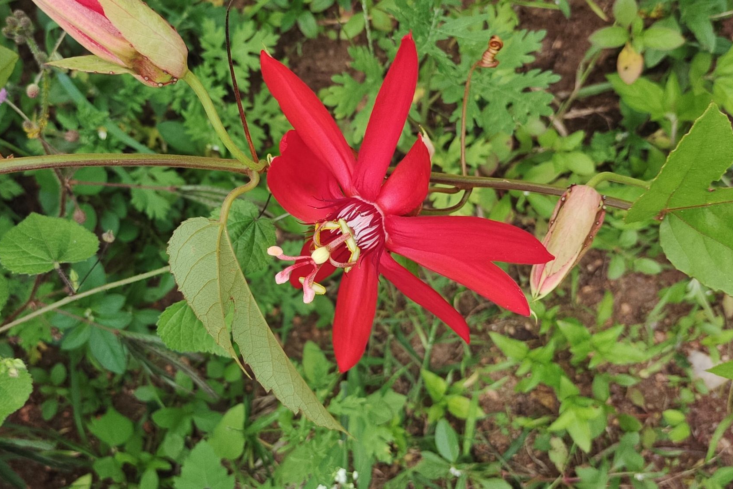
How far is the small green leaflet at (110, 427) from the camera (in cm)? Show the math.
Edges: (92, 418), (123, 443)
Actual size ≈ 2.3 cm
Apparent size = √((123 − 92)² + (443 − 418)²) = 40 px
Focal length ≈ 630 px
Distance = focal length × actual size ÷ apparent size = 630 × 2.3 ÷ 40 = 36.2 cm
